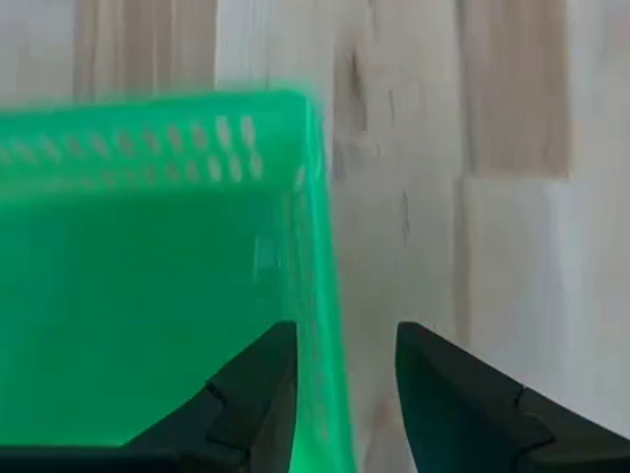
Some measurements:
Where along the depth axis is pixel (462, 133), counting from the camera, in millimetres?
193 millimetres from the camera.

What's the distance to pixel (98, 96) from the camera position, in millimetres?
Around 192 millimetres.

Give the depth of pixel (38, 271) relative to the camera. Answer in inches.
7.1 inches or so.

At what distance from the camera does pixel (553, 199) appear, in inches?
7.5 inches.

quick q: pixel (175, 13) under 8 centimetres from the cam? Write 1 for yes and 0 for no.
0

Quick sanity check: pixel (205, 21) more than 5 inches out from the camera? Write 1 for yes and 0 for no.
1

